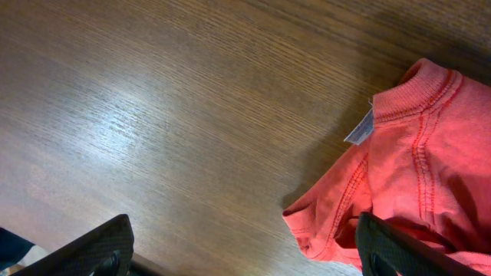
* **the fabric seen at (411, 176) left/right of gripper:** right
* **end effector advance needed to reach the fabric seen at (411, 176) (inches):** 2.2
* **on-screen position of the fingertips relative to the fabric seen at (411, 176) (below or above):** below
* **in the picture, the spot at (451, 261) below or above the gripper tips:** below
